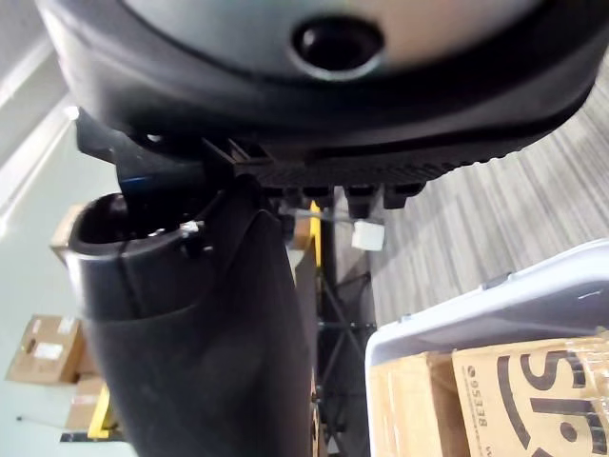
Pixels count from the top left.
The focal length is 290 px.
Query: What's the camera depth reading for the surface at (498,306)? (Unit: millimetres) No need to be exact. Just the number.
Result: 216
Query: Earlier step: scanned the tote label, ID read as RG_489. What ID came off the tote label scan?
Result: RG_489
Query: Which is closer to where the photo was taken from, the printed box at (534,395) or the surface at (490,316)?
Result: printed box at (534,395)
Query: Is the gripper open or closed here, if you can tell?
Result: Can't tell from this view
Query: Say whether the surface at (524,310) sits closer to the lens than the surface at (270,216) does.
Result: no
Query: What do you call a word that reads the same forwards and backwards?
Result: A palindrome
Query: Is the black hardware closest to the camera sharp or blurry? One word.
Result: Blurry
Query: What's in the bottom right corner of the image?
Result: It's a cardboard box with black printing, sitting in a pale plastic bin.
Query: What's the range from the camera to the surface at (220,405)? (Unit: millimetres) No need to be exact. Just the number.
Result: 58
